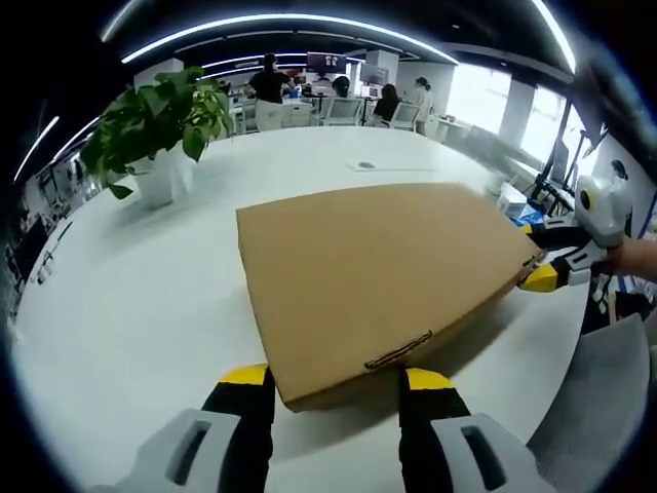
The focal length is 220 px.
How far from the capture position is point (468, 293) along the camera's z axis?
12.1cm

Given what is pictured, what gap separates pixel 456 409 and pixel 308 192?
1.270ft

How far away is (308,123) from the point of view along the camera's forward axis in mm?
2418

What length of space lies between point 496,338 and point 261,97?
9.399 ft

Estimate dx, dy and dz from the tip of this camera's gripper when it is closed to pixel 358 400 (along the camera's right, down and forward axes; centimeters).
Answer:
(1.9, 5.9, 3.1)

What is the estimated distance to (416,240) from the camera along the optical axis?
151mm

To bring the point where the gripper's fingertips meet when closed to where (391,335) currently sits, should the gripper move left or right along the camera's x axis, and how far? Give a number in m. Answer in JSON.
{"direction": "right", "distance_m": 0.028}

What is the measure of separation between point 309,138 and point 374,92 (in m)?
3.171

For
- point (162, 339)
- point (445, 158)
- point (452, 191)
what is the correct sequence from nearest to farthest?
1. point (162, 339)
2. point (452, 191)
3. point (445, 158)

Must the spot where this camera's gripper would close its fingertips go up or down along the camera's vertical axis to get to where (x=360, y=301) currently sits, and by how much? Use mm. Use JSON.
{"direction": "up", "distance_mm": 33}

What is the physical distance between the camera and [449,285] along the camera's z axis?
0.124 metres

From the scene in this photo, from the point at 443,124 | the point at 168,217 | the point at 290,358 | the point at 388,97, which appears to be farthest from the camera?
the point at 443,124

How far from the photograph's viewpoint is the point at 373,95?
2.674 metres

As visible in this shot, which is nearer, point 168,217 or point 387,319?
point 387,319

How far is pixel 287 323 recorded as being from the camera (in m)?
0.100

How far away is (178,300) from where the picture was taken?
0.202 meters

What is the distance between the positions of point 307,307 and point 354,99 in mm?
2666

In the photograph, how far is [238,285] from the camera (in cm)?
22.7

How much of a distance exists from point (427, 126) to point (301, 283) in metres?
4.148

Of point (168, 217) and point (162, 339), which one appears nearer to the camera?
point (162, 339)

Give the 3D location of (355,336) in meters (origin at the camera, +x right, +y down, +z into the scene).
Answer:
(0.008, 0.032, 0.097)

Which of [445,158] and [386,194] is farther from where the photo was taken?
[445,158]

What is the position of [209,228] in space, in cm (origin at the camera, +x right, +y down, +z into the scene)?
(-20.4, -6.3, 29.5)

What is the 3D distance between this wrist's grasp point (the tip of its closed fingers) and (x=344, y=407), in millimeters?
69

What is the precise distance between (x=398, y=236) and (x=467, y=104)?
17.037ft

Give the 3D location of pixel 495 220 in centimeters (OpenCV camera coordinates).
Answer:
(17.9, -5.5, 19.7)

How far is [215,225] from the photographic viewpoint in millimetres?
300
